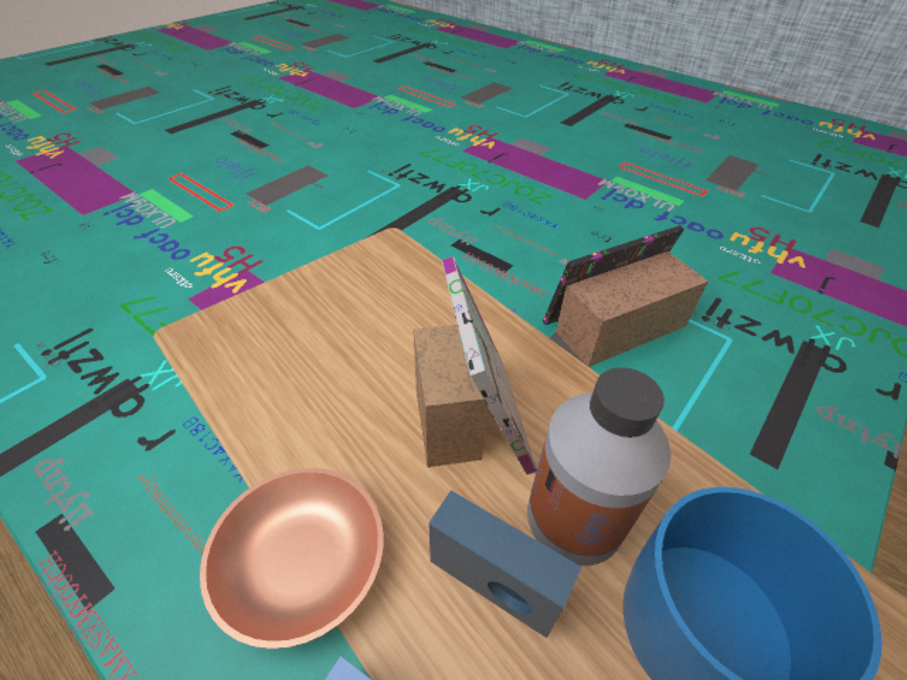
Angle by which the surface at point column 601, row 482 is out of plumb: 34°
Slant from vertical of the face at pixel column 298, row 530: 90°
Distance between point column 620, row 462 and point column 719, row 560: 0.125 m
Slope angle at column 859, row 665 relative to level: 89°
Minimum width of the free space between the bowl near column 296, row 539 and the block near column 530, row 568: 0.026 m
